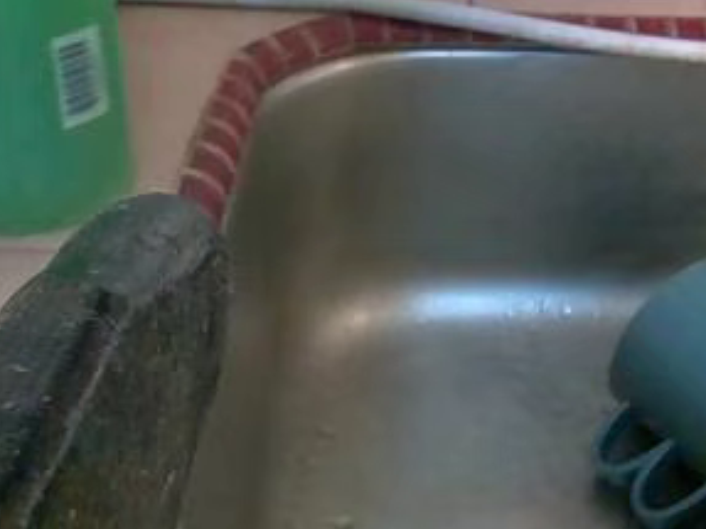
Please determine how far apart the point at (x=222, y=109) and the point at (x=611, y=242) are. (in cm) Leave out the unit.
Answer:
21.5
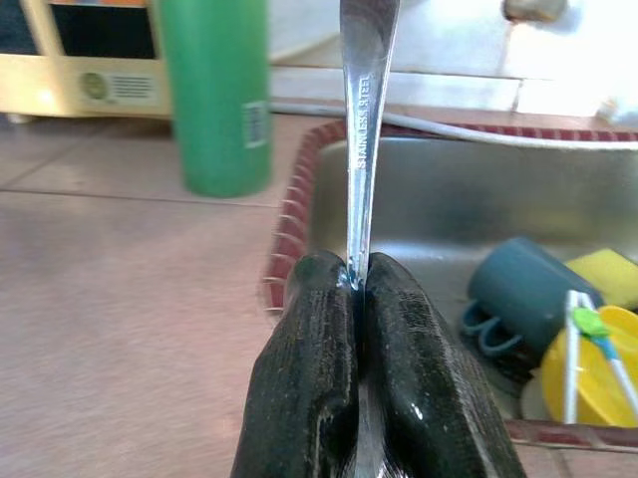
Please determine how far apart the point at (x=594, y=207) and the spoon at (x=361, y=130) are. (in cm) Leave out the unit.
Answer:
43.9
